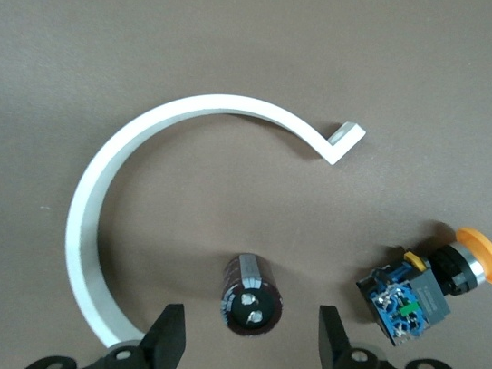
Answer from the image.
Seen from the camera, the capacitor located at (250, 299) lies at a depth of 6.6 in.
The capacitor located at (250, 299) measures 1.1 in across.
